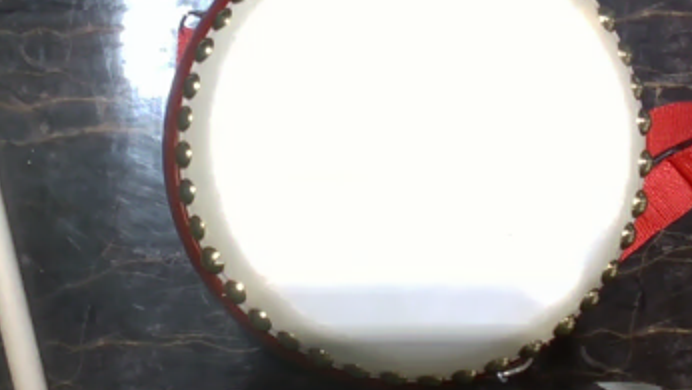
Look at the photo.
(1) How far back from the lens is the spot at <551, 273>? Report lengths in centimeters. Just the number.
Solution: 32.1
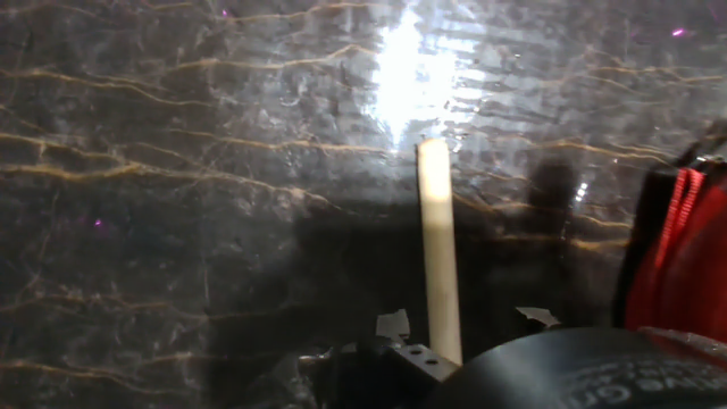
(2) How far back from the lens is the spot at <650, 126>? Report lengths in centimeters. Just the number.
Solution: 25.1
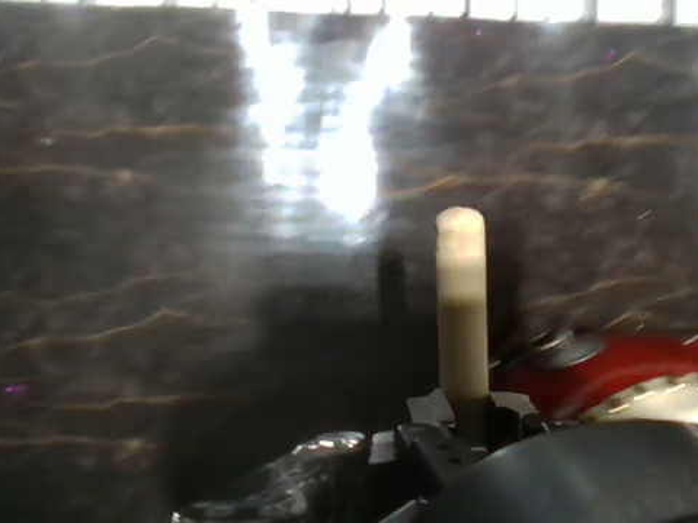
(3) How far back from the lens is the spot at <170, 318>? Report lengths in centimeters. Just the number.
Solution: 35.8
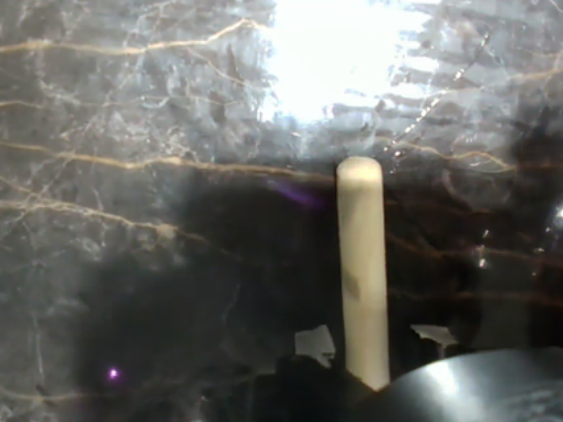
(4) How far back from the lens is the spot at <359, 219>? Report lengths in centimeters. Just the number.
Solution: 19.0
